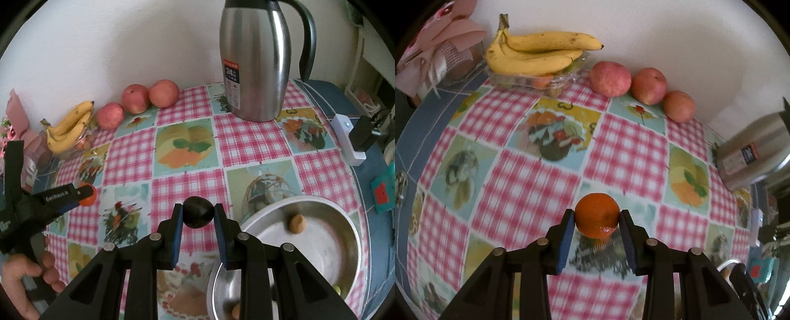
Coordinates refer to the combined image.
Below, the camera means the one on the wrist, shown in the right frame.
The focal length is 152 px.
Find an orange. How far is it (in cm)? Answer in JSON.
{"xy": [597, 214], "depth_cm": 10.5}
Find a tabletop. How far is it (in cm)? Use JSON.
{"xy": [624, 157], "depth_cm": 22.3}
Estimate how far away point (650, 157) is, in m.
0.233
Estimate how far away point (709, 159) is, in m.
0.273
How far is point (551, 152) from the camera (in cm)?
20.4
